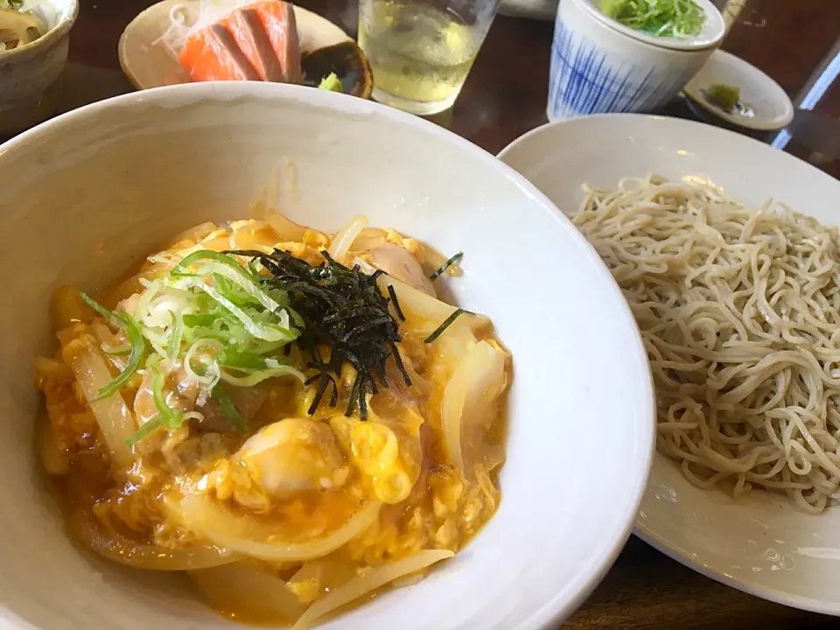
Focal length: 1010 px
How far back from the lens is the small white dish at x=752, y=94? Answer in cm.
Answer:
69.0 centimetres from the camera.
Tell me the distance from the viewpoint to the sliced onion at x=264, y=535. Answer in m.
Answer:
Roughly 0.331 metres from the viewpoint.
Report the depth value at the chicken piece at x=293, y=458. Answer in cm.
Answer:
About 33.3 centimetres from the camera.
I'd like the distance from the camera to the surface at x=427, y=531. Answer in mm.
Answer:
Around 354 millimetres.
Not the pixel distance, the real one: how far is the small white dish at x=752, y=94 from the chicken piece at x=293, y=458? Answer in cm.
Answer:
48.9 centimetres
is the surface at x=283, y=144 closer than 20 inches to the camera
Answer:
yes
